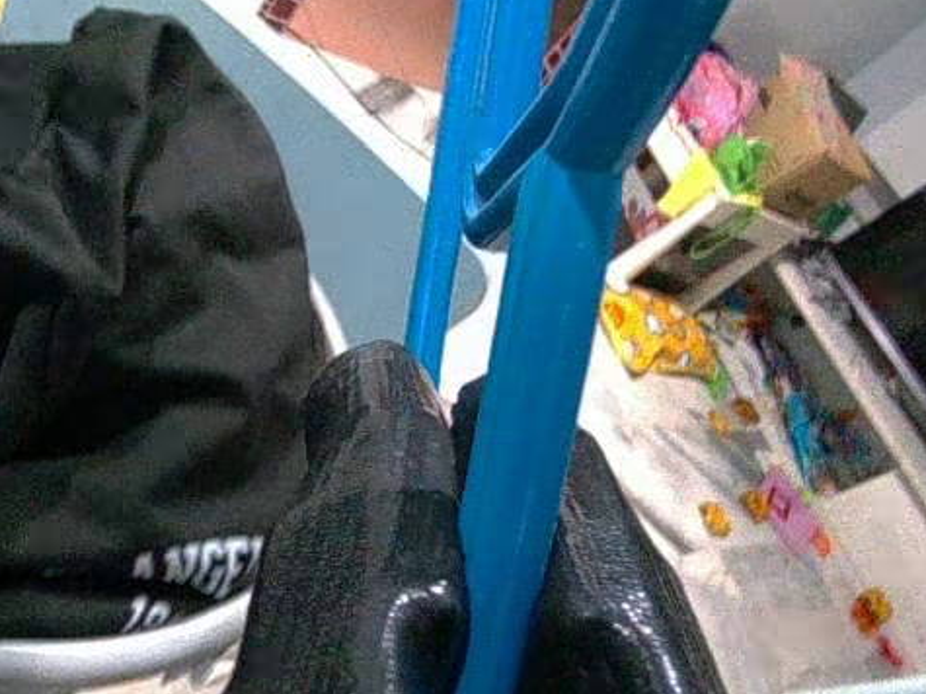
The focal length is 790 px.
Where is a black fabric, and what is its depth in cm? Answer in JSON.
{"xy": [383, 535], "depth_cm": 6.0}
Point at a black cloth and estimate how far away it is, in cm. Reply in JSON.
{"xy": [36, 353], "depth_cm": 25.3}
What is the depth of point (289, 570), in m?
0.062
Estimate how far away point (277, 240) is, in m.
0.376
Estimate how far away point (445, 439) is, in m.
0.073
